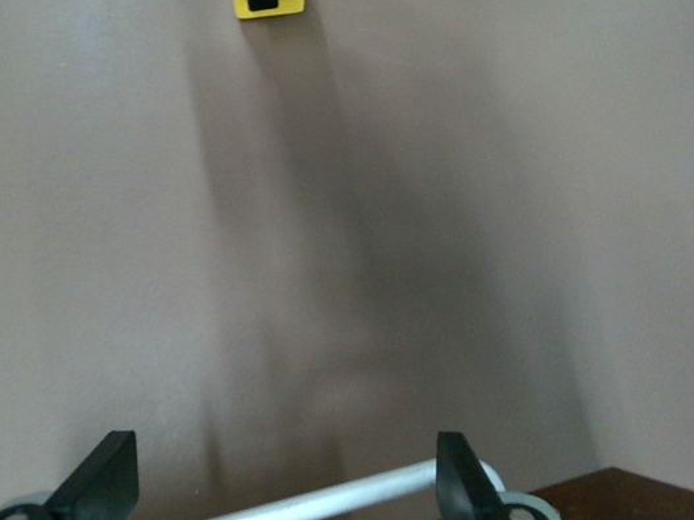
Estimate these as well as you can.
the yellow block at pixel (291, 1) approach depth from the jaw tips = 22.3 centimeters
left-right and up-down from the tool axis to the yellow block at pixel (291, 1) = left: 1.1 centimeters, then up: 22.4 centimeters
